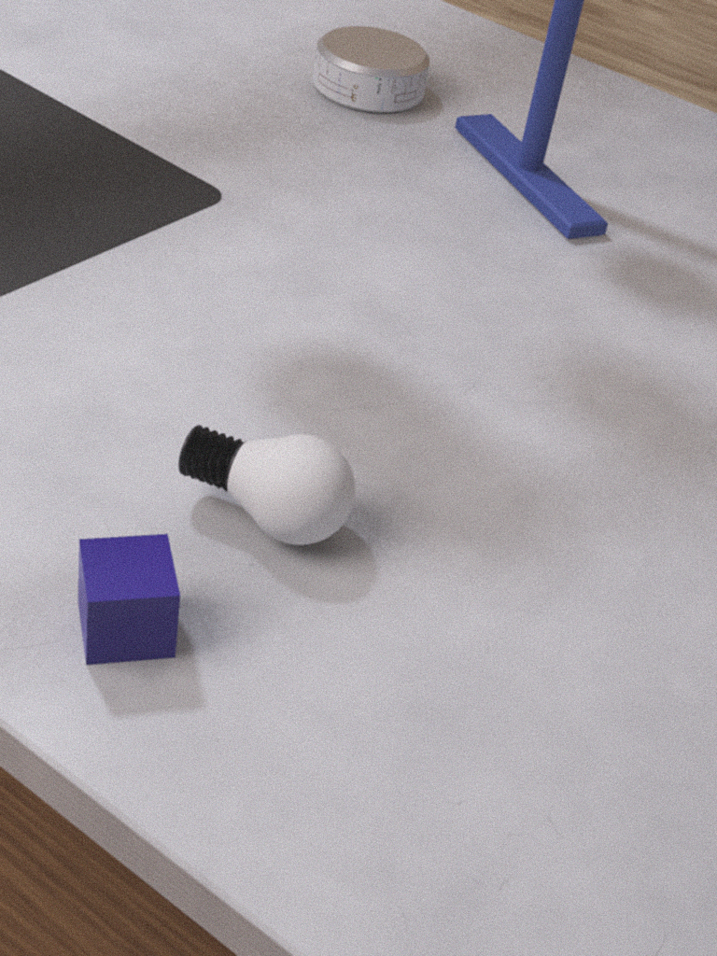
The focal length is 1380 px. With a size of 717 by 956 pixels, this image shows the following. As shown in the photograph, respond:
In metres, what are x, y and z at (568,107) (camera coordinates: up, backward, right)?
(0.289, -1.072, 0.163)

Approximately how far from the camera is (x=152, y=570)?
1.850 ft

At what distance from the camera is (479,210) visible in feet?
3.025

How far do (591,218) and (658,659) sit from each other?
385mm

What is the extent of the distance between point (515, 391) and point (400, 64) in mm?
351

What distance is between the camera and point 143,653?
0.573 meters

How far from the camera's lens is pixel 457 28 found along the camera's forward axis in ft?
3.827

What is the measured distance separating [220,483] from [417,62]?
49.6 centimetres

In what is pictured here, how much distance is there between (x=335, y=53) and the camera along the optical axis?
100.1 centimetres

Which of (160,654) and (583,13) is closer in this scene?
(160,654)

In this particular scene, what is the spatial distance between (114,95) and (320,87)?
15.2cm

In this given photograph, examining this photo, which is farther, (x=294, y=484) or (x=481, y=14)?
(x=481, y=14)

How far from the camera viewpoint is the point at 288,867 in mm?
508

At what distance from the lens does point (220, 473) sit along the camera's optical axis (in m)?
0.634

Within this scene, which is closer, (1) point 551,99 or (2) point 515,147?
(1) point 551,99

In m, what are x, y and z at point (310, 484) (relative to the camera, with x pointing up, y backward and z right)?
(-0.003, -0.610, -0.021)

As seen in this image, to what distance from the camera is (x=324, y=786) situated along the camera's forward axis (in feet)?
1.768
